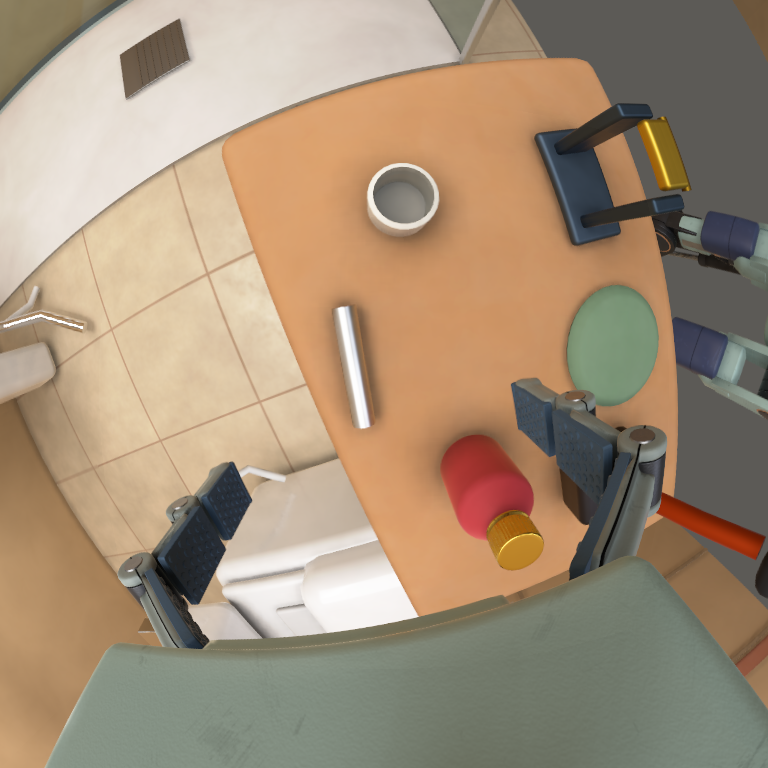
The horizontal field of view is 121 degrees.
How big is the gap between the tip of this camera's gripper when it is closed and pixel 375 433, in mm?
155

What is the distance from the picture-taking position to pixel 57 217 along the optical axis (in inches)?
34.96

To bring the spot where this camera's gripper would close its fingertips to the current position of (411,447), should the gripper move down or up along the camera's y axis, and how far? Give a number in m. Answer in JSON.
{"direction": "down", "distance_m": 0.028}

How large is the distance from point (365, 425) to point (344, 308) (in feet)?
0.32

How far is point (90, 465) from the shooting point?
3.868 feet

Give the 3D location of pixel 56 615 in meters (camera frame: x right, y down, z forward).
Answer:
(-1.417, 1.002, 0.871)

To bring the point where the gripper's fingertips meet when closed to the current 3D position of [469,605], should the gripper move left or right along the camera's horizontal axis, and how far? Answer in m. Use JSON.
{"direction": "right", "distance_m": 0.018}

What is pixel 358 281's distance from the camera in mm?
286

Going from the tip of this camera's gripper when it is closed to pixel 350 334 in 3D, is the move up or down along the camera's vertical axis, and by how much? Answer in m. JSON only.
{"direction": "up", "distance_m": 0.068}

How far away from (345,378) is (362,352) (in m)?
0.03

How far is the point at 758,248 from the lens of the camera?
1.229 feet

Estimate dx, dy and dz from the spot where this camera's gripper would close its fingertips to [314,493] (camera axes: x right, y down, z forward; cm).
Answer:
(-18.9, 27.6, 80.0)

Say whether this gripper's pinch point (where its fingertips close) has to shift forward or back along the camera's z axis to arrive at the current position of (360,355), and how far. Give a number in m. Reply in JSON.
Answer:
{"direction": "forward", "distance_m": 0.118}

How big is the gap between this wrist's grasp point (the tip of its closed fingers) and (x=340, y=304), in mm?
158

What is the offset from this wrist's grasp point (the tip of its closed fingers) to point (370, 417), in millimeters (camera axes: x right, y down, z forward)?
(-7, -2, 132)

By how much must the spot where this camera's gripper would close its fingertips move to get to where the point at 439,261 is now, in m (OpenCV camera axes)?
(0.050, -0.131, 0.117)

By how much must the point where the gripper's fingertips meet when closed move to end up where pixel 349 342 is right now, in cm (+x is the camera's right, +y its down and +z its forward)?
(-2.2, -6.2, 11.2)

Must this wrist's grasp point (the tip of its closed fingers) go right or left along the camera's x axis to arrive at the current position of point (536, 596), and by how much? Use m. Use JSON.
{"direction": "right", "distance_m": 0.025}

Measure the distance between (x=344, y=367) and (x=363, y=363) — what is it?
1.6 cm

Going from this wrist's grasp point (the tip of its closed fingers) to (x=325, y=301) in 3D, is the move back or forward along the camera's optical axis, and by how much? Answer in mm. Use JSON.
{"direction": "forward", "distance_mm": 122}
